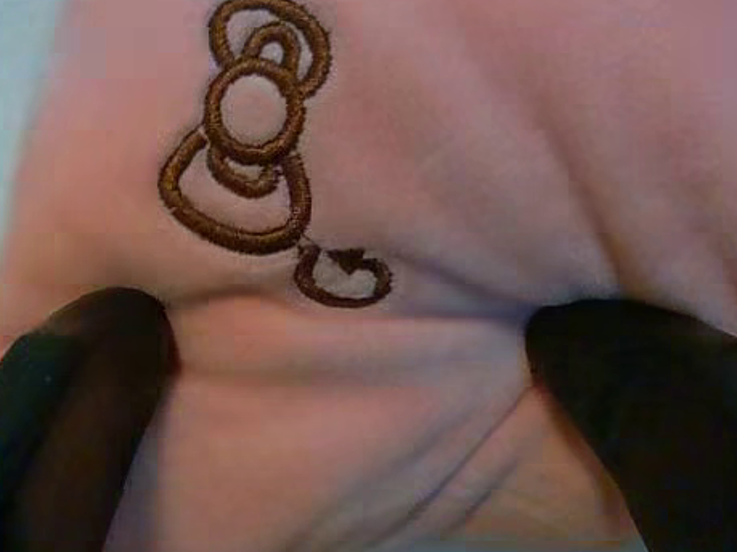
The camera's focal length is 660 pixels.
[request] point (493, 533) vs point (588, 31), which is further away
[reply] point (493, 533)
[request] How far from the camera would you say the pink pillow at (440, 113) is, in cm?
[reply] ~8.0 cm
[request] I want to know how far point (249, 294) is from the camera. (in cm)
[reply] ~9.0 cm
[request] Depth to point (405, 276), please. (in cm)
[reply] ~8.9 cm
